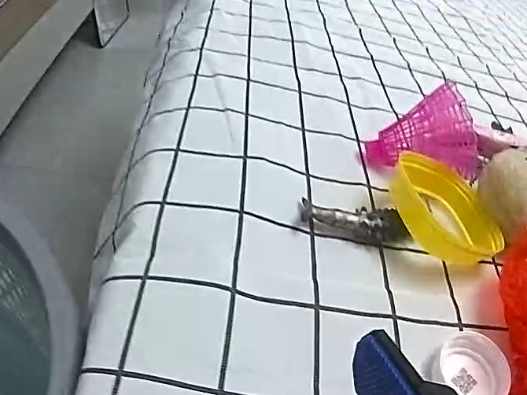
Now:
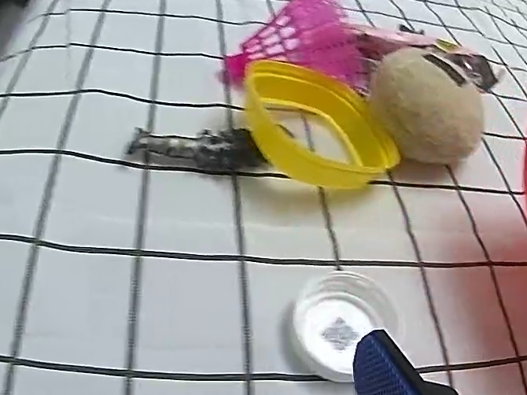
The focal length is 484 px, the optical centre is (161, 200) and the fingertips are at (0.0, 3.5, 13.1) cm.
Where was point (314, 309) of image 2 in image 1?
[446, 360]
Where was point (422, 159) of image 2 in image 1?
[520, 245]
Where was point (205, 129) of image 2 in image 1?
[361, 206]
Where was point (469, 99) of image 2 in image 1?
out of view
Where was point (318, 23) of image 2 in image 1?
[450, 123]
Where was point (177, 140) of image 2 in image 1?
[340, 213]
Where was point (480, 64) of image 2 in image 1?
out of view
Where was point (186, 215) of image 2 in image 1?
[348, 278]
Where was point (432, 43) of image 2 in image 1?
[526, 144]
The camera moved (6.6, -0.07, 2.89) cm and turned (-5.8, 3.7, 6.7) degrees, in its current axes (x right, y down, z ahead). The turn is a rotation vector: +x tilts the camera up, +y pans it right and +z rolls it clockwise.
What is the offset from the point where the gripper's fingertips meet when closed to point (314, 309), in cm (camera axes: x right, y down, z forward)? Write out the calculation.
In image 1: (446, 360)
Lens distortion: too large to triangulate
Depth ≈ 16.2 cm
Right of the camera ≈ 5.4 cm
Down from the camera ≈ 3.8 cm
Offset = (right, down, depth) − fingertips = (5.4, 3.8, 16.2) − (0.0, 3.5, 13.1) = (5.4, 0.3, 3.1) cm
Between the fingers? no
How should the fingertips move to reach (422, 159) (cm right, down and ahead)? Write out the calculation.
In image 1: (520, 245)
Lens distortion: too large to triangulate
Depth ≈ 20.1 cm
Right of the camera ≈ 12.2 cm
Down from the camera ≈ -1.9 cm
Offset = (right, down, depth) − fingertips = (12.2, -1.9, 20.1) − (0.0, 3.5, 13.1) = (12.2, -5.4, 7.0) cm
Between the fingers? no
